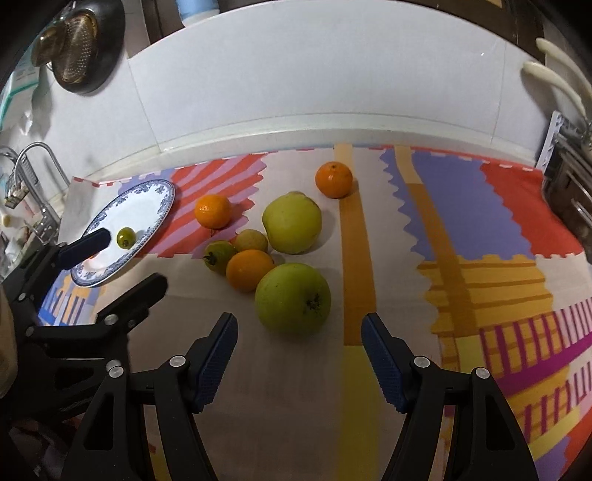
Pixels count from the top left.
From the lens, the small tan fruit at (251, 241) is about 0.189 m away.
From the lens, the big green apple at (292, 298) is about 0.127 m away.
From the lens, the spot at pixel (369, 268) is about 0.182 m away.
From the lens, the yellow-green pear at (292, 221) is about 0.173 m away.
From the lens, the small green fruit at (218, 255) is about 0.181 m away.
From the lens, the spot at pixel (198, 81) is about 0.236 m away.
